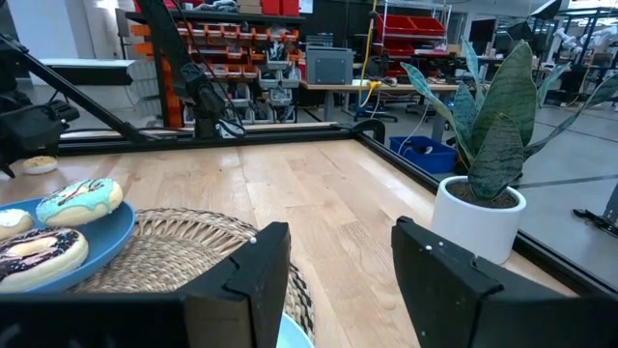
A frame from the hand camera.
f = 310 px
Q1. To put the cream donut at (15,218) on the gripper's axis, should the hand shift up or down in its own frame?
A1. down

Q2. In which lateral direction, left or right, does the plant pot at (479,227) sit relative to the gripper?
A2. right

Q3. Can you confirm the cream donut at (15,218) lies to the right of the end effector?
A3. nope

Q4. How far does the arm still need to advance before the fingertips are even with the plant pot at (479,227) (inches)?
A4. 8.2 in

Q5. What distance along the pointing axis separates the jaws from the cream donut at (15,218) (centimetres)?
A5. 18.9 cm

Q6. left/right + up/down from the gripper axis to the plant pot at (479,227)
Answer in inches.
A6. right 6.8 in; down 4.6 in

